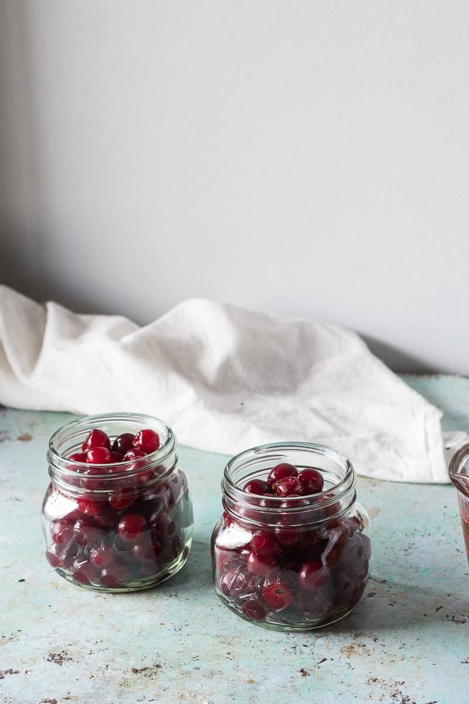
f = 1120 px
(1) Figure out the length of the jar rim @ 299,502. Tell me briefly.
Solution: The longest side of the jar rim @ 299,502 is approximately 3.4 in.
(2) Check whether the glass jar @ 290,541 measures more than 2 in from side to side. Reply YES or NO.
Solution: YES
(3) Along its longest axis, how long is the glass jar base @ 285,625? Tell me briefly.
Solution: From one end to the other, the glass jar base @ 285,625 is roughly 3.2 in.
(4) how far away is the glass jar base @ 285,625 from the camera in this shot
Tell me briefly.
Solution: In this image, the depth of the glass jar base @ 285,625 is roughly 28.5 in.
